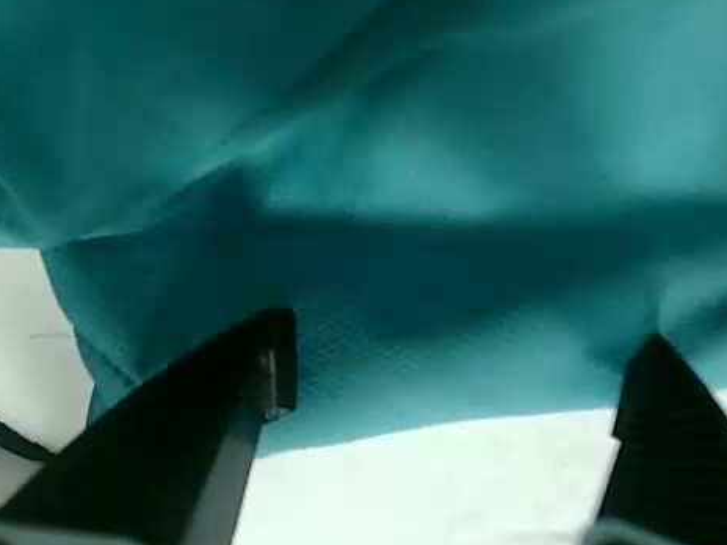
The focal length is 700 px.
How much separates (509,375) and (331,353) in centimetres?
3.4

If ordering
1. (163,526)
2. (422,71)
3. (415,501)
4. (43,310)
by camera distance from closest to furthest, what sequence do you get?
(163,526) → (422,71) → (43,310) → (415,501)

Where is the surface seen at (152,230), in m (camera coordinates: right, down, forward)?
(-0.041, -0.008, 0.136)

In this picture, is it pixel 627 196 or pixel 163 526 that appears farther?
pixel 627 196

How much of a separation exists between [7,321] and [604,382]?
14.7 cm

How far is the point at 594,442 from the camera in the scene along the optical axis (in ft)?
0.560

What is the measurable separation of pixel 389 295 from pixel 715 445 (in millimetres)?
57

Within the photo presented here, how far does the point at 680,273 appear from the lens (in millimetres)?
123

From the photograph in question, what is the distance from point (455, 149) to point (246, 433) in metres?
0.057

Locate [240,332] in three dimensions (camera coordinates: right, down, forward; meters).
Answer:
(-0.022, 0.011, 0.127)

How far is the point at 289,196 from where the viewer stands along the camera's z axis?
5.02 inches

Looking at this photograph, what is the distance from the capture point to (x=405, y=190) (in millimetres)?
122

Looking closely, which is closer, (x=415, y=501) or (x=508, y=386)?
(x=508, y=386)

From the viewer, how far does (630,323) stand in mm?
127

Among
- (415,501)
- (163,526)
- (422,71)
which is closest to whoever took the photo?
(163,526)

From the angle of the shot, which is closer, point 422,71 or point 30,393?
point 422,71

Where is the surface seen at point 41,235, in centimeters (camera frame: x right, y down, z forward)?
(-6.2, -0.7, 13.5)

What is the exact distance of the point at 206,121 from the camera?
0.117 metres

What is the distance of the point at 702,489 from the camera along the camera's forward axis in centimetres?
9.3

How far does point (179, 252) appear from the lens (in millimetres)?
137

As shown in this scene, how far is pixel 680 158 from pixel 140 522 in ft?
0.307

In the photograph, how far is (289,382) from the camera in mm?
131

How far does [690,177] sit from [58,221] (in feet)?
0.365
